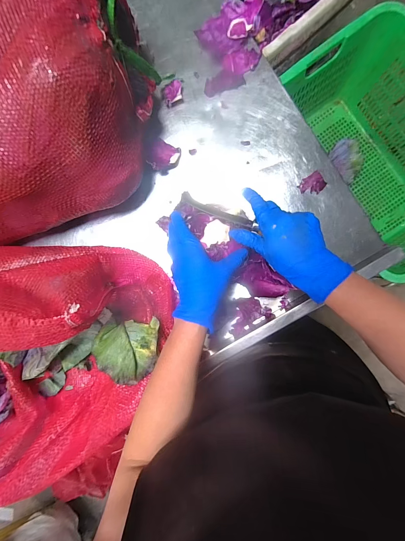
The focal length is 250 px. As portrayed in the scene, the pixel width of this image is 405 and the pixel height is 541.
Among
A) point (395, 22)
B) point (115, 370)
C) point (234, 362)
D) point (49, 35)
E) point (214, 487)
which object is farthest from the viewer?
point (395, 22)

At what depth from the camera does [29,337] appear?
31.0 centimetres

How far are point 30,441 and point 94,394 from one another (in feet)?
0.565

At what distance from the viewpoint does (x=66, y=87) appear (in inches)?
11.91

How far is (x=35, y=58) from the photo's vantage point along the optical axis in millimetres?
291

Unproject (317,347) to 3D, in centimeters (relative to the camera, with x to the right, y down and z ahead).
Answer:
(20.0, 13.3, 43.7)

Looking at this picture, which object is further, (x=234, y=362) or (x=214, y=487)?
(x=234, y=362)

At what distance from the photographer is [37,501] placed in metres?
1.794

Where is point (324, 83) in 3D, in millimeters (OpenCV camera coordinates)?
(384, -587, 794)

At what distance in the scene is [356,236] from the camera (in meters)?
0.474

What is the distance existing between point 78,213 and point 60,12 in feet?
0.869

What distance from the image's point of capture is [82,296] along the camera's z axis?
13.55 inches

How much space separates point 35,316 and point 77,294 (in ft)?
0.189

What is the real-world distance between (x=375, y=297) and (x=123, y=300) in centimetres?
40.1

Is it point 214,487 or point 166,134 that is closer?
point 214,487

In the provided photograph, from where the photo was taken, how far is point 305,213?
13.11 inches

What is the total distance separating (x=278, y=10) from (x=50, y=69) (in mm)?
894

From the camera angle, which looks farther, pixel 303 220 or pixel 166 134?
pixel 166 134

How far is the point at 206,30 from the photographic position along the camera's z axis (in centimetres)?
48.2

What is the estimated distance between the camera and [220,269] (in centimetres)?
36.0

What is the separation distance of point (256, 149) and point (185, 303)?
33.6 centimetres

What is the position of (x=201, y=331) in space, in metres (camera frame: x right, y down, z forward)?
(-0.002, 0.081, 0.338)

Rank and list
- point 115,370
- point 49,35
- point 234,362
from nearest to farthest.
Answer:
point 49,35
point 234,362
point 115,370
